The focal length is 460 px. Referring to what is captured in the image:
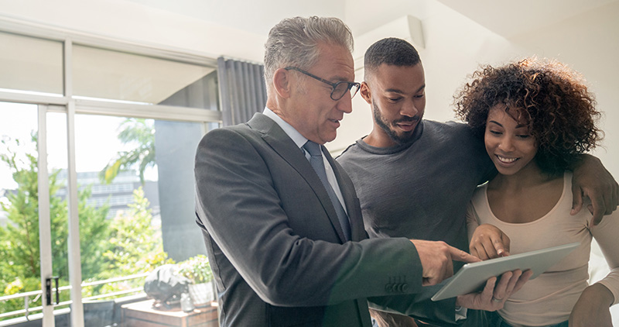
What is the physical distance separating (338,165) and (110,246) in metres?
2.96

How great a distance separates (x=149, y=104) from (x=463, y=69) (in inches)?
109

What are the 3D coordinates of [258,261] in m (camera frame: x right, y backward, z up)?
(-0.10, -0.87, -0.19)

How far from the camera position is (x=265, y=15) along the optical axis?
4508mm

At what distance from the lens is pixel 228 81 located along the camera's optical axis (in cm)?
458

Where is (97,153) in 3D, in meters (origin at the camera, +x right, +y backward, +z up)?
(-1.77, -3.80, 0.08)

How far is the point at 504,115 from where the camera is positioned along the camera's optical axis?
1.34 m

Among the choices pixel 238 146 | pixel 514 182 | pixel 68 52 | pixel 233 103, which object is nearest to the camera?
pixel 238 146

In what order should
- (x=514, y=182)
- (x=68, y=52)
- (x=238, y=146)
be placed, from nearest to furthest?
(x=238, y=146)
(x=514, y=182)
(x=68, y=52)

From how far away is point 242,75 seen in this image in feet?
15.3

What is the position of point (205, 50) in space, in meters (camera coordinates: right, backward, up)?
(-1.00, -4.39, 1.09)

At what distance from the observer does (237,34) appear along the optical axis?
4465 millimetres

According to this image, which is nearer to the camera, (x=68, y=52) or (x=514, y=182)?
(x=514, y=182)

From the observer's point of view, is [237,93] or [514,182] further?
[237,93]

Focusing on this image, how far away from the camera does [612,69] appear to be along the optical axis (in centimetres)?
297

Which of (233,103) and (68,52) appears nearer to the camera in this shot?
(68,52)

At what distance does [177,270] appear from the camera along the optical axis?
4125 mm

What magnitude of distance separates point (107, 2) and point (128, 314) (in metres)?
2.55

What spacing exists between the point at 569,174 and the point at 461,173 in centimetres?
32

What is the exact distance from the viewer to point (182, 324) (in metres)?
4.02

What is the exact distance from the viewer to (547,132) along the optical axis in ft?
4.20

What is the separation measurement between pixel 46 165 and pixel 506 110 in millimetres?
3395

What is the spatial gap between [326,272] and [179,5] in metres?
3.66
